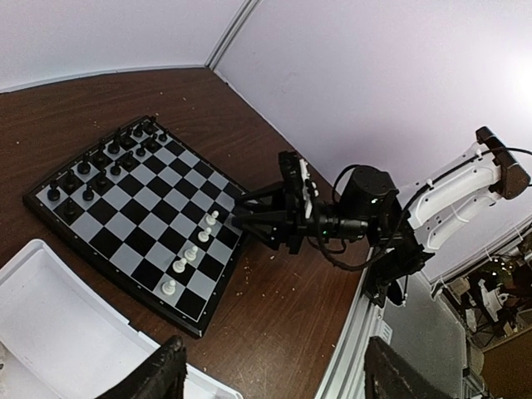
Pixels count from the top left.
### left or right for the black chessmen seen at x=52, y=194
Reply in plain English.
The lateral correction needed for the black chessmen seen at x=52, y=194 is to the left.

### Give the along-axis distance from the fingertip plane to the black chessmen seen at x=52, y=194. I need it in centimeters. Reply in plain English.
The gripper's remaining advance to be level with the black chessmen seen at x=52, y=194 is 18.6 cm.

### The gripper needs to line up with the board seen at x=143, y=218; what side-to-side move does that take, in centimeters? Reply in plain English.
The left/right displacement of the board seen at x=143, y=218 relative to the tool tip is 17.7 cm to the left.

### How should the jaws travel relative to themselves to get to the white tray seen at x=71, y=347, in centimeters? Reply in plain English.
The three-part move needed to put the fingertips on the white tray seen at x=71, y=347 is 20.9 cm to the left, 12.9 cm down and 6.7 cm forward.

### What is the separation between the fingertips and the white pawn seen at x=204, y=234, in centimeters? Reply in plain English.
The white pawn seen at x=204, y=234 is located 30.5 cm from the end effector's fingertips.

### How far must I push the gripper forward so the fingertips line up with the board seen at x=143, y=218, in centimeters? Reply in plain English.
In the gripper's forward direction, the gap from the tips to the board seen at x=143, y=218 measures 24.3 cm.

